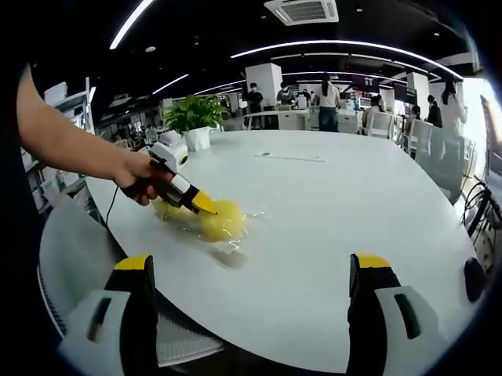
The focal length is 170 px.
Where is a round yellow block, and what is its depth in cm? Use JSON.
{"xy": [222, 226], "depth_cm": 26.5}
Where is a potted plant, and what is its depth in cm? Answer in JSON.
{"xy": [190, 117], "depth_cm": 76.7}
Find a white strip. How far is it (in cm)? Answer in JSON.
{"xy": [182, 77], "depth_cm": 415.3}
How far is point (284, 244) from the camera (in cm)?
24.9
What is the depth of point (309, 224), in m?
0.28
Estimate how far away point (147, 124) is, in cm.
488.6
